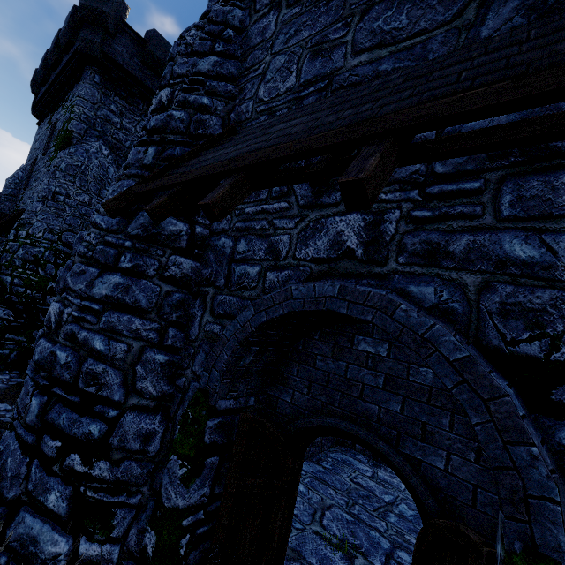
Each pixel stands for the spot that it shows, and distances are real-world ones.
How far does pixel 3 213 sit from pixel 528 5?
2417 cm

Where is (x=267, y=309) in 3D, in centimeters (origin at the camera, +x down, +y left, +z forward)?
(30, 17, 318)

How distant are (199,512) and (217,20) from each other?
8024mm

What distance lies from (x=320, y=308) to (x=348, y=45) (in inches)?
130

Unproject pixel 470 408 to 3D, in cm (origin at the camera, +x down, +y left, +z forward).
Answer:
(85, -127, 191)

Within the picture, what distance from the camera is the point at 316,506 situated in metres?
6.43

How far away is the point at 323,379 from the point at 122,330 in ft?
9.34

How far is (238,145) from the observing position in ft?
10.7

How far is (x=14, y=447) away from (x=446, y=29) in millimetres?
7120

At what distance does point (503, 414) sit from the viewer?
5.91ft

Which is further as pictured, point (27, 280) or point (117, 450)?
point (27, 280)

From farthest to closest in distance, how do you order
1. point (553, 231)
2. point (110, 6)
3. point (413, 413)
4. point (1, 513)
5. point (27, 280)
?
1. point (110, 6)
2. point (27, 280)
3. point (1, 513)
4. point (413, 413)
5. point (553, 231)

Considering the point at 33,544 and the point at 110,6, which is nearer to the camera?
the point at 33,544

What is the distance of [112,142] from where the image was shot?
563 inches

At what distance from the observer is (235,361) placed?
11.5ft

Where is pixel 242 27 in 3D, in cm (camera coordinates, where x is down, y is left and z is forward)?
(-465, 73, 516)

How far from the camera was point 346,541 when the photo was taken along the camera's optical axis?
527cm

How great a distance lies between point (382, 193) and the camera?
2.75m

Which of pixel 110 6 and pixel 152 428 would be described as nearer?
pixel 152 428

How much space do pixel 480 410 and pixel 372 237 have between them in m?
1.59

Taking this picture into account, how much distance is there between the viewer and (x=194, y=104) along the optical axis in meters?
4.77

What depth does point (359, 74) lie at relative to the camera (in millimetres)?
3273

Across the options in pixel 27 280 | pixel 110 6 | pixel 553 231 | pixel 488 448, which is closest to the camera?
pixel 488 448
